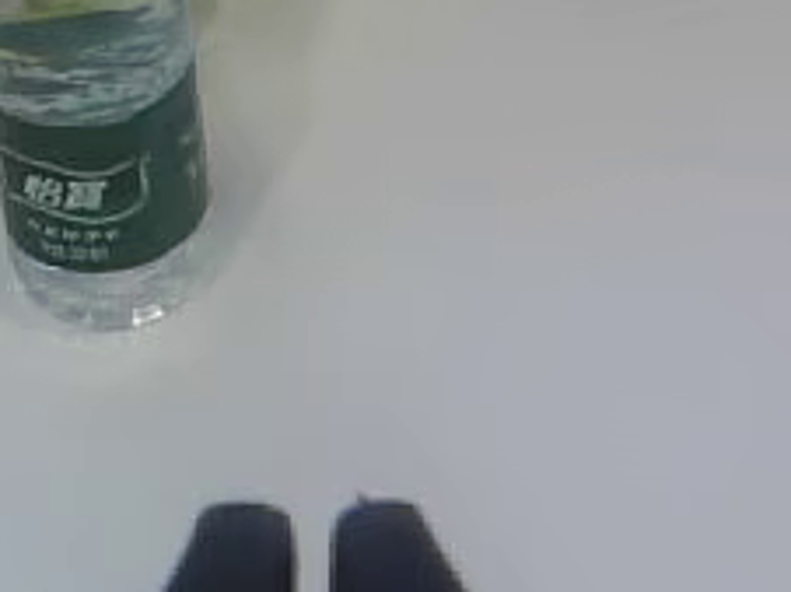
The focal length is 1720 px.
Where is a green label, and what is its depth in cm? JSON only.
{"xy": [99, 197], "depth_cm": 45.4}
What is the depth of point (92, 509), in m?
0.45
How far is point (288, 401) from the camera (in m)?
0.47
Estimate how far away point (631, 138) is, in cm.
54.8
